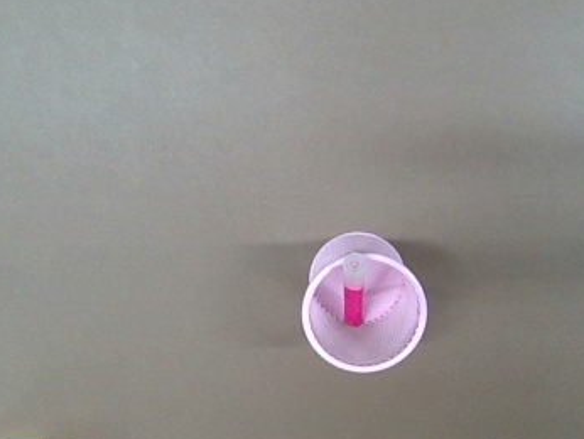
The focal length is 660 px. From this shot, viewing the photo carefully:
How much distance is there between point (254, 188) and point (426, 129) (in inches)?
5.98

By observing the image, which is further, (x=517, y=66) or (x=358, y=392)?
(x=358, y=392)

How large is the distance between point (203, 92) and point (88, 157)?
0.110 metres

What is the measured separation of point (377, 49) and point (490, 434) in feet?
1.174

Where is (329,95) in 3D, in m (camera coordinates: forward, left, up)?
(0.539, -0.032, 0.101)

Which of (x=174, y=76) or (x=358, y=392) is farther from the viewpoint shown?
(x=358, y=392)

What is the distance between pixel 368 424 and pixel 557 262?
22.3 cm

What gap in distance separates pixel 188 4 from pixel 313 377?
0.331m

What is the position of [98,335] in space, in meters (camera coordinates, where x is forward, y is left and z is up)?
(0.581, 0.168, -0.101)

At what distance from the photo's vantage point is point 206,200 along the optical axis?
557 millimetres

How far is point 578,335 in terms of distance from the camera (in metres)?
0.565

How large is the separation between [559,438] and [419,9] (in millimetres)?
403

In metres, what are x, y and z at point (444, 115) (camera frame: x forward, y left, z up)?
(0.538, -0.127, 0.086)

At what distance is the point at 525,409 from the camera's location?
1.897 feet

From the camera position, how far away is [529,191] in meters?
0.546

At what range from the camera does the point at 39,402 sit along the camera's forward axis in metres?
0.594

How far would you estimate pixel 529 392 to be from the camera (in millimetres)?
575

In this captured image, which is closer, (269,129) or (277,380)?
(269,129)

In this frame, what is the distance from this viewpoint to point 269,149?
548 millimetres

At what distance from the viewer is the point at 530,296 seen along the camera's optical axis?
56.1 centimetres

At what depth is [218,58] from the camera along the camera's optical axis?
21.16 inches
